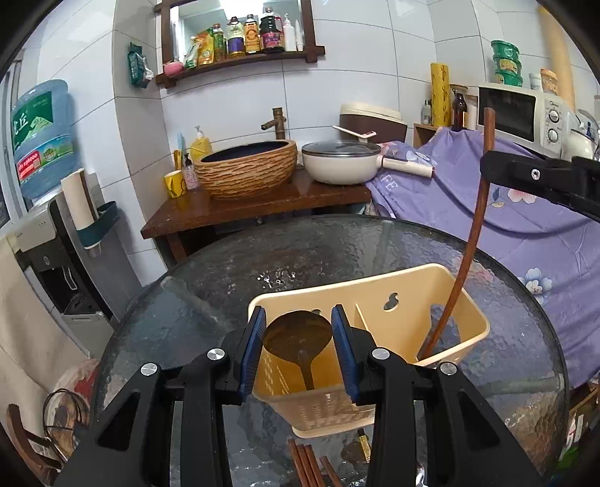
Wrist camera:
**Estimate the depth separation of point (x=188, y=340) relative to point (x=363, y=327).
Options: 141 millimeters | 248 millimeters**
141 millimeters

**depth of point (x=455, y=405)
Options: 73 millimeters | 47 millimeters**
47 millimeters

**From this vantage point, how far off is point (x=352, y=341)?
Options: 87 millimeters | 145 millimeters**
87 millimeters

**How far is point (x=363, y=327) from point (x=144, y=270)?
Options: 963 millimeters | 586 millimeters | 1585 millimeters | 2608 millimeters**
963 millimeters

